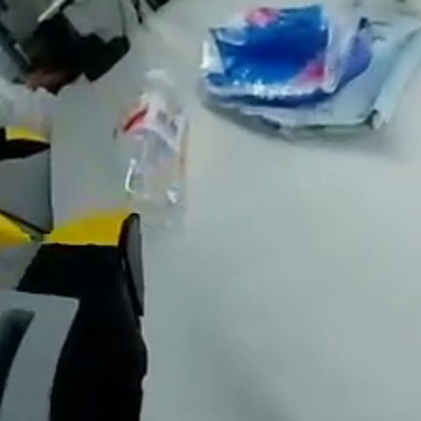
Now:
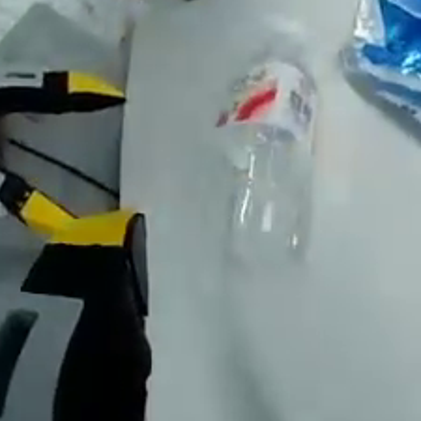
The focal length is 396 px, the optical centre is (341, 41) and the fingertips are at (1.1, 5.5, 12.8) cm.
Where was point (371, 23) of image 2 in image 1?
[211, 58]
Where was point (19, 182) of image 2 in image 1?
out of view
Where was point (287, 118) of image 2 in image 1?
[156, 126]
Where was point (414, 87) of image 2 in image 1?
[241, 92]
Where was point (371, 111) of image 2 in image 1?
[219, 119]
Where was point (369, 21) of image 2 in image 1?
[210, 57]
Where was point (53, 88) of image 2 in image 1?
out of view
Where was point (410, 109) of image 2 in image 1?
[241, 108]
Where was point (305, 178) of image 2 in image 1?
[176, 168]
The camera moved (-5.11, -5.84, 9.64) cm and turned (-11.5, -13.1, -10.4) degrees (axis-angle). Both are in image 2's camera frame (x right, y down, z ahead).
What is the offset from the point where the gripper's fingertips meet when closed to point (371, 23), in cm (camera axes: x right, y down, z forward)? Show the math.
Match in image 1: (211, 58)
Lens distortion: too large to triangulate
Depth by eye ≈ 26.2 cm
Right of the camera = (x - centre x) × depth / focal length = (371 - 341) × 26.2 / 396 = 2.0 cm
Down from the camera = (y - centre y) × depth / focal length = (23 - 41) × 26.2 / 396 = -1.2 cm
Offset = (right, down, depth) - fingertips = (2.0, -1.2, 26.2) - (1.1, 5.5, 12.8) = (0.9, -6.7, 13.4) cm
Between the fingers? no
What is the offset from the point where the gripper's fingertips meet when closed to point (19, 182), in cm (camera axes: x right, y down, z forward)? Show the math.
Match in image 1: out of view, so can't triangulate
Depth by eye ≈ 17.5 cm
Right of the camera ≈ -20.3 cm
Down from the camera ≈ 8.9 cm
Offset = (right, down, depth) - fingertips = (-20.3, 8.9, 17.5) - (1.1, 5.5, 12.8) = (-21.4, 3.4, 4.7) cm
Between the fingers? no
